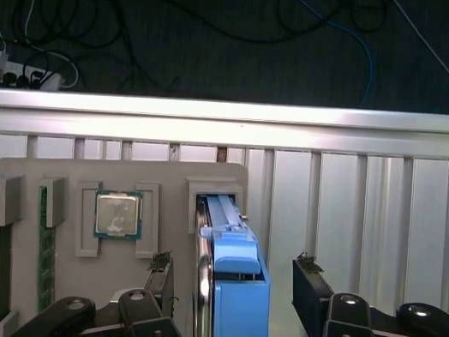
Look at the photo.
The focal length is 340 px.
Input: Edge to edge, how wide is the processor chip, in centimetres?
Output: 3.4 centimeters
